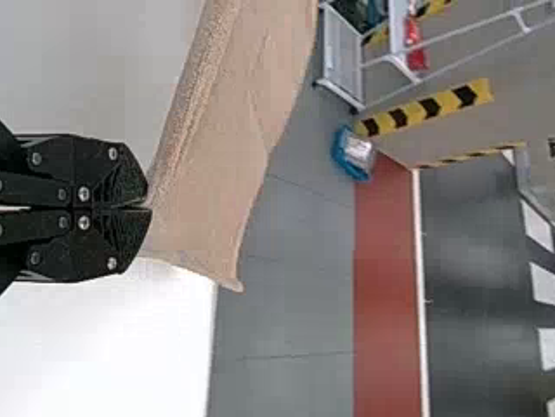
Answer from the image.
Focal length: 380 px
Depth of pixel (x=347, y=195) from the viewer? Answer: 2.29 metres
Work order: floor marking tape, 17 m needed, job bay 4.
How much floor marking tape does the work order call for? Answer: The work order calls for 17 m of floor marking tape.
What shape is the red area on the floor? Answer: It is a long, straight strip.
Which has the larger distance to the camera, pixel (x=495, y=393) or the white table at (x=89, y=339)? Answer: pixel (x=495, y=393)
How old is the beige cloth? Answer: The photo can't show how old the cloth is.
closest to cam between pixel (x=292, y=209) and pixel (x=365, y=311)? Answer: pixel (x=292, y=209)
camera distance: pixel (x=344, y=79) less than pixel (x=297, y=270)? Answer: no
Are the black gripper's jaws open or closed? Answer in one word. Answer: Closed
